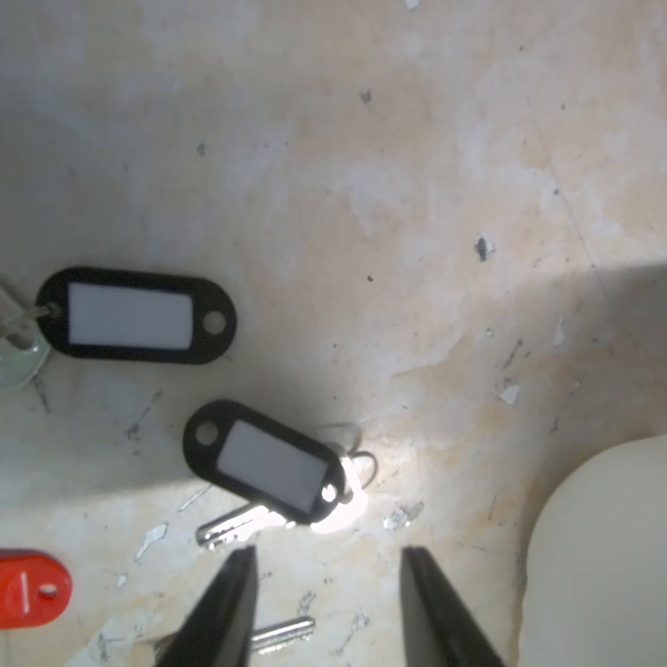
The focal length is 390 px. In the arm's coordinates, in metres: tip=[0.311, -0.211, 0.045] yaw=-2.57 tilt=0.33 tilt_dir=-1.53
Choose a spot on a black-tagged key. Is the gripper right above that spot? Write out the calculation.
Black-tagged key: at (120, 315)
Spot straight below the gripper: (325, 497)
Gap right in the image ≈ -0.054 m
Gap up in the image ≈ 0.056 m
Image right, in the arm's axes = (cos(yaw), sin(yaw)) = (cos(-2.57), sin(-2.57)) = (-0.841, -0.541)
Image up, in the arm's axes = (-sin(yaw), cos(yaw)) = (0.541, -0.841)
Move = gap right · image right + gap up · image up = -0.054 · (-0.841, -0.541) + 0.056 · (0.541, -0.841) = (0.076, -0.018) m
Target = tip + move = (0.311, -0.211) + (0.076, -0.018) = (0.387, -0.229) m
Distance to move = √(0.076² + (-0.018)²) = 0.078 m
Lined up (within 0.02 m)? 0.078 ≥ 0.02, so no
